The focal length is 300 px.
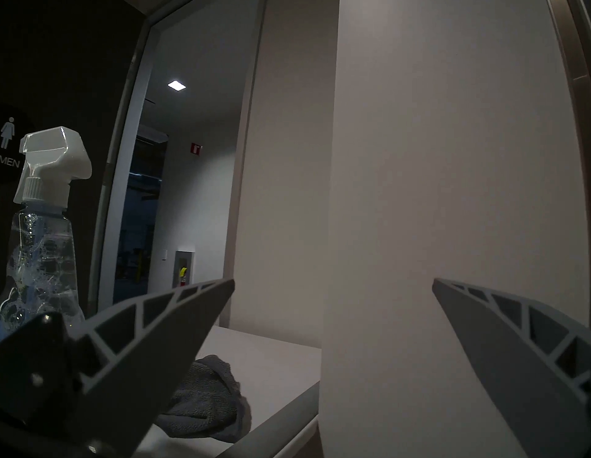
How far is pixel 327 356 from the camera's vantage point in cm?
36.1

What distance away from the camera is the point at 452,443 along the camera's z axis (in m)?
0.268

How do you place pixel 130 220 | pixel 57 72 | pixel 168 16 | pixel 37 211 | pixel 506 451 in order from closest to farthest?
pixel 37 211
pixel 506 451
pixel 57 72
pixel 168 16
pixel 130 220

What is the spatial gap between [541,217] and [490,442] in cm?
22.6

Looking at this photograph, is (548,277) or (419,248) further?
(419,248)

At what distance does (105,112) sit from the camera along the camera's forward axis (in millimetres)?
1347

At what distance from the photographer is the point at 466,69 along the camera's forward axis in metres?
0.296

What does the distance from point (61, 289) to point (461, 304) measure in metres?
0.235

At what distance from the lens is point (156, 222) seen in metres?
3.922

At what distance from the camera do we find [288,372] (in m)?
0.503

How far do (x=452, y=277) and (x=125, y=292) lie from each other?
420.1 centimetres

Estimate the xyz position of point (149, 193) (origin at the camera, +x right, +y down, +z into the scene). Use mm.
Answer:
(-1927, -451, 3949)

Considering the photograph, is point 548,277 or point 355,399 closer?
point 548,277

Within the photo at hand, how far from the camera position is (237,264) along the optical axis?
844mm

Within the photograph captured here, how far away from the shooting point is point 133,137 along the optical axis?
4.952ft

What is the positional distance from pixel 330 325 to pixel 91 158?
143.0cm

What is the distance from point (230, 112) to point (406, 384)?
3335mm

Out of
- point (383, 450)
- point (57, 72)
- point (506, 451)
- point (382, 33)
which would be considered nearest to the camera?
point (506, 451)

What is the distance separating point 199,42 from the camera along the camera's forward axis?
2152 mm

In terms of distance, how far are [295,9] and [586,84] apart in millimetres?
880

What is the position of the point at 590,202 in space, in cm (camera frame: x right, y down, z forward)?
(27.1, -2.0, 21.9)

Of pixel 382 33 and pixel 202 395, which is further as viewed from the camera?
pixel 382 33

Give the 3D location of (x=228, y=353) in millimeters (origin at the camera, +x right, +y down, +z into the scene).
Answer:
(-133, 245, 596)
